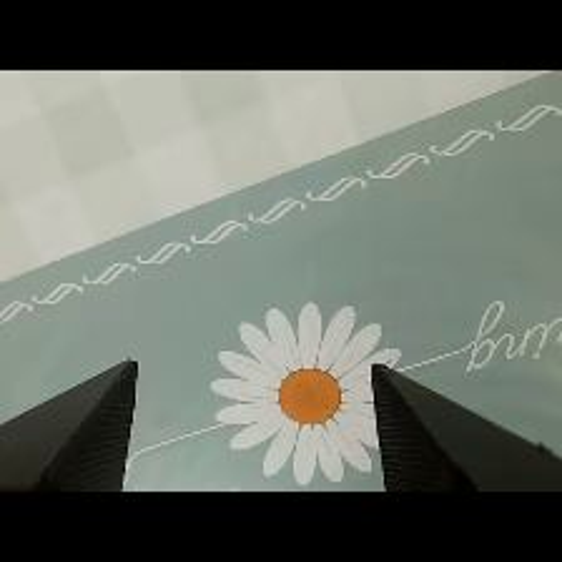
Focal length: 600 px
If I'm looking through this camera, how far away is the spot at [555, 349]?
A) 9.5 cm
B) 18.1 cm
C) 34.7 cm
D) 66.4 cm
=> C
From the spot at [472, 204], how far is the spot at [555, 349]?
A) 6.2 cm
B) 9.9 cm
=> B
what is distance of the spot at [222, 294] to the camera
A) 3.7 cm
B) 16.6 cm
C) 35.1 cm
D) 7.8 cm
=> C
